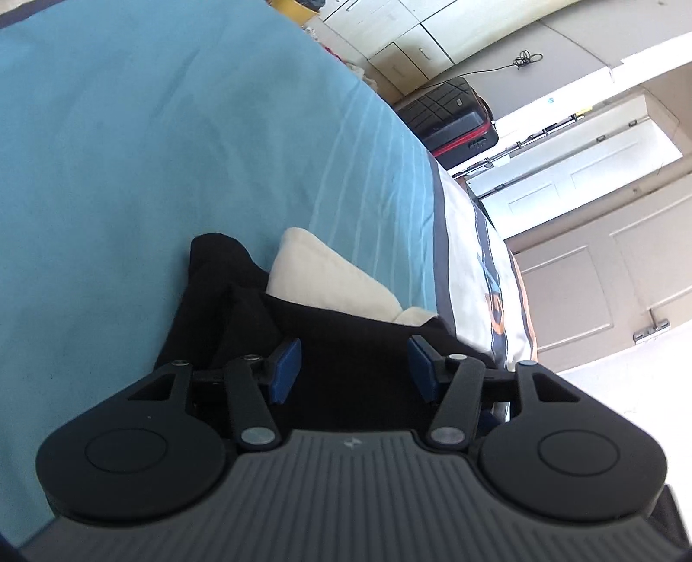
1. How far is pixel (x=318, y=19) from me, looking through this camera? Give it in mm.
1256 millimetres.
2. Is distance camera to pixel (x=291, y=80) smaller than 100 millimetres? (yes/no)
No.
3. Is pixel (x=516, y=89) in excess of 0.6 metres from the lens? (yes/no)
Yes.
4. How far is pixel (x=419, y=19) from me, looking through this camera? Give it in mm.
1272 millimetres.
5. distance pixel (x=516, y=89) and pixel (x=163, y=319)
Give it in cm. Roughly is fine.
157 centimetres.
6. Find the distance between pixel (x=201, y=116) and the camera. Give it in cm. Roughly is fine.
17 centimetres.
